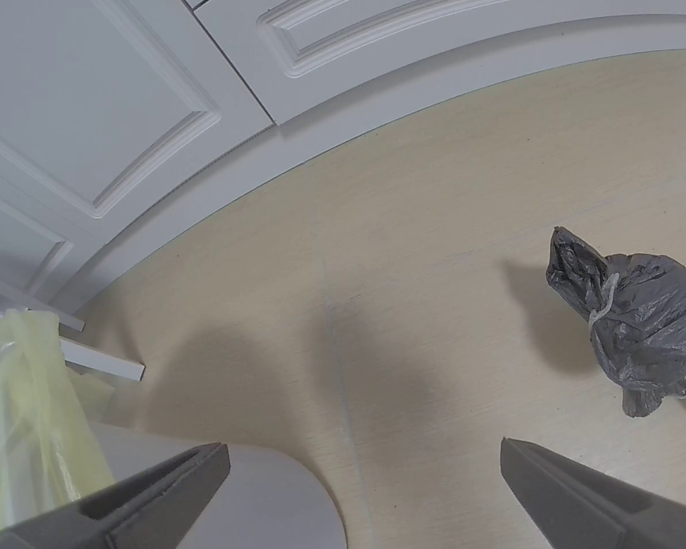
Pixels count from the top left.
Who's farther from the camera here, the surface at (478, 440) or the surface at (515, 160)? Answer: The surface at (515, 160)
How far back from the lens is the surface at (205, 146)? Use centimeters. Round it. Answer: About 39 centimeters
I need to know which is nearer the camera, the surface at (336, 184) or the surface at (281, 480). Answer: The surface at (281, 480)
Let me know the depth of the surface at (192, 101). Use centimeters. Round it. Answer: About 33 centimeters
